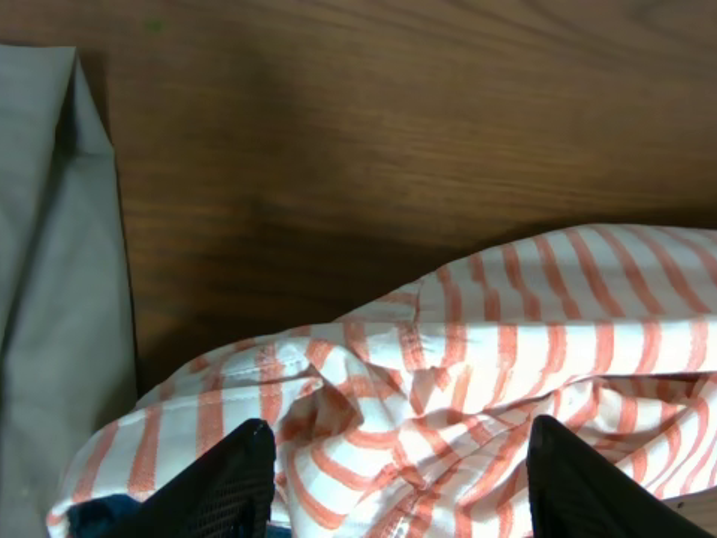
> Find out if the point at [124, 359] is farther than 550 millimeters from the camera
no
> The point at [460, 139] and the point at [508, 307]: which one is nearer to the camera?
point at [508, 307]
> Tell me how far into the scene the point at [145, 363] sits, measured from the camera. [millimetres] Number only.
254
> Checking: how far is the point at [241, 263] from my camera right now, in millimetres? Number only.
275
